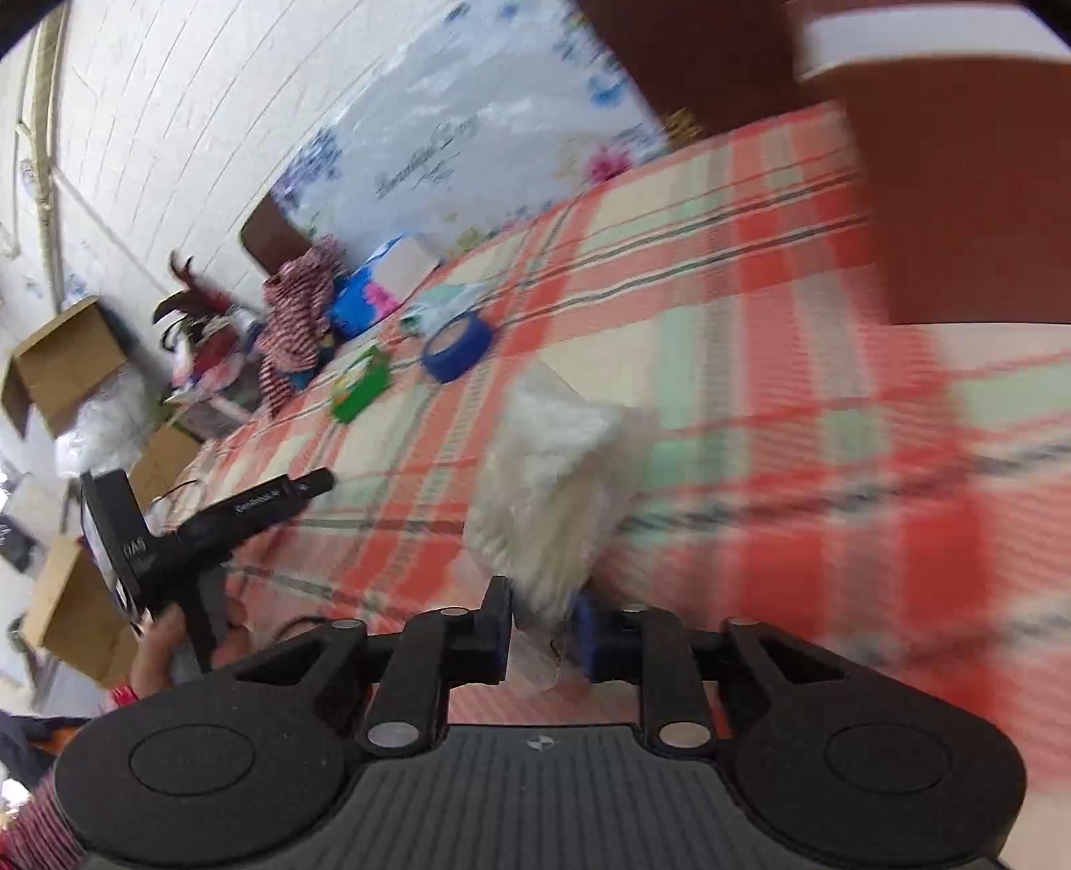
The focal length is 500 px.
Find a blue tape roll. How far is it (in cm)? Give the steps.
Location: (455, 349)
Opposite edges: (430, 373), (483, 321)
Size in pixels = √((483 - 430)² + (373 - 321)²) = 74 px
Real size ≈ 5.0 cm
Distance = focal length × real size / size in pixels = 500 × 5.0 / 74 = 33.8 cm
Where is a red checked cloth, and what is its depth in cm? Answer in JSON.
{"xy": [299, 294], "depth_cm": 56.4}
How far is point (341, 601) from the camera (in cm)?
24.9
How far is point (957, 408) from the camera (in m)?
0.116
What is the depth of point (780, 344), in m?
0.178
